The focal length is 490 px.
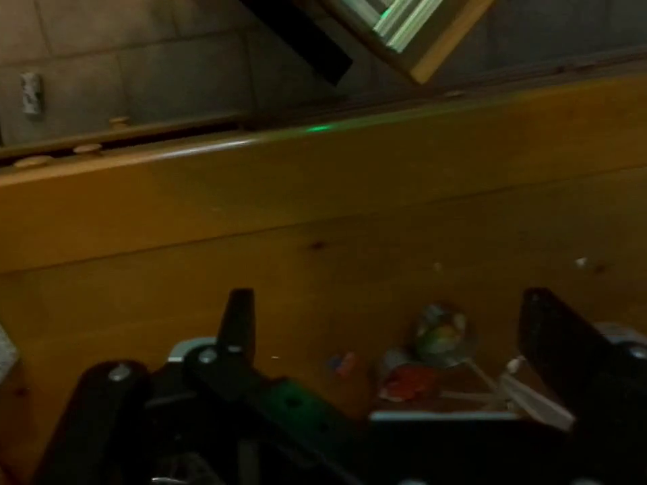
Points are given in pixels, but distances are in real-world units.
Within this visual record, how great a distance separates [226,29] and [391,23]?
903mm

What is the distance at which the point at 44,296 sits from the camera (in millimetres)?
458

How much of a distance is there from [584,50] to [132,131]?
1.148 meters

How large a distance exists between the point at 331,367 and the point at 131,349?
0.671 feet

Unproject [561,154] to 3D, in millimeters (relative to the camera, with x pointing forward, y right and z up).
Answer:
(478, 222, 82)

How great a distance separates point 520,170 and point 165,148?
1.089ft

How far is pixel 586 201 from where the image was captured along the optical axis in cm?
49.8

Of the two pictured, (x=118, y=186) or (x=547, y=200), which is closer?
(x=118, y=186)

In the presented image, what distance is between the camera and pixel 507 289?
1.699 feet

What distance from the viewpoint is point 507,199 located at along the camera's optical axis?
486mm

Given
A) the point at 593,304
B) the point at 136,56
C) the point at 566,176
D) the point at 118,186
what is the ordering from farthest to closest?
1. the point at 136,56
2. the point at 593,304
3. the point at 566,176
4. the point at 118,186

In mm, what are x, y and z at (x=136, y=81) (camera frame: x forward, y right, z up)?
(1266, -488, 421)

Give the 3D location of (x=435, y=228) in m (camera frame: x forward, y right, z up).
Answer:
(0.485, 0.107, 0.013)

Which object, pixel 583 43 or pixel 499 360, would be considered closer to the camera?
pixel 499 360

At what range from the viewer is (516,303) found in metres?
0.525

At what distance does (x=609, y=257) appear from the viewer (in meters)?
0.523

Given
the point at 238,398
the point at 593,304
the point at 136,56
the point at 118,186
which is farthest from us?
the point at 136,56

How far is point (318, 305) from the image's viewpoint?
1.623 ft

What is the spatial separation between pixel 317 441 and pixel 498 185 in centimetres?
44.0

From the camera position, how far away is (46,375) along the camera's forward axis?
481 millimetres

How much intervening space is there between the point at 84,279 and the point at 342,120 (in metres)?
0.285

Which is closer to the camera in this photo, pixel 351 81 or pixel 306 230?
pixel 306 230

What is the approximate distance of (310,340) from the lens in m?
0.506
